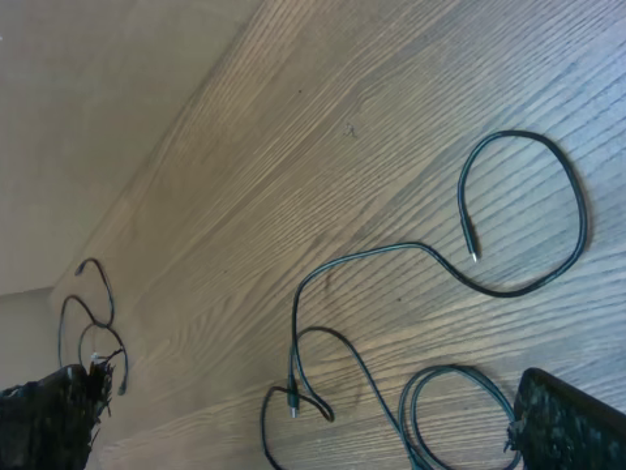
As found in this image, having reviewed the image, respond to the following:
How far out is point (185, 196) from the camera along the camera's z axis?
59.9 centimetres

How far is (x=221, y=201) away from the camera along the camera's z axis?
1.802ft

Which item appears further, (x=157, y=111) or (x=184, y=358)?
(x=184, y=358)

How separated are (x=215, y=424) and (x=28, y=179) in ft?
1.437

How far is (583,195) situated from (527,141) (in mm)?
55

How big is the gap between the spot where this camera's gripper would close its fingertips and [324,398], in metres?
0.411

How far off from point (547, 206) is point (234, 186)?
0.352 metres

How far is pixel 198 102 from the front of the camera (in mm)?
554

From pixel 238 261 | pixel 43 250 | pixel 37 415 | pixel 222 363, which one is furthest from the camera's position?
pixel 43 250

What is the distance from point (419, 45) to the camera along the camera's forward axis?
1.171ft

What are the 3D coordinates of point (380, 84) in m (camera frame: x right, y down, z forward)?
(0.061, -0.137, 0.385)

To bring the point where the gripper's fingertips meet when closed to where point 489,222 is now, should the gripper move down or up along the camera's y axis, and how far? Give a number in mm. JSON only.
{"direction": "up", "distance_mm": 44}

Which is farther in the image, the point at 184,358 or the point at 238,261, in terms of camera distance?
the point at 184,358

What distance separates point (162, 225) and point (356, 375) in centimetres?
37.8

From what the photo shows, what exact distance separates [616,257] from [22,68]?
0.545 metres

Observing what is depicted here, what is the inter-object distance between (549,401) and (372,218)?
12.95 inches

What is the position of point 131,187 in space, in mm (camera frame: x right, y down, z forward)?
(-299, -78, 693)

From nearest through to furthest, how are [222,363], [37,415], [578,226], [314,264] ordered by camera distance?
[37,415] → [578,226] → [314,264] → [222,363]

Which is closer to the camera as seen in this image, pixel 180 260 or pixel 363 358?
pixel 363 358

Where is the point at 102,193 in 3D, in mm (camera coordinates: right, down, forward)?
(-349, -68, 697)

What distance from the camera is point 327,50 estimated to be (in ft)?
1.366

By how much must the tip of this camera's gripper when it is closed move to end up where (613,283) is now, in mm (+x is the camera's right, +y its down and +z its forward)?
(208, 0, 196)

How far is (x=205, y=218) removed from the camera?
57.6 cm

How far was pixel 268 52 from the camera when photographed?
46.7 cm

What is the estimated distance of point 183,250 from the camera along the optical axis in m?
0.618

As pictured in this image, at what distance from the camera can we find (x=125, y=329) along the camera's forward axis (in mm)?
770

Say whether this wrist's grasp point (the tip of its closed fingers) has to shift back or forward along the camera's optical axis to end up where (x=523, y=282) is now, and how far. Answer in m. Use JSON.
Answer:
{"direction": "forward", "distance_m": 0.233}
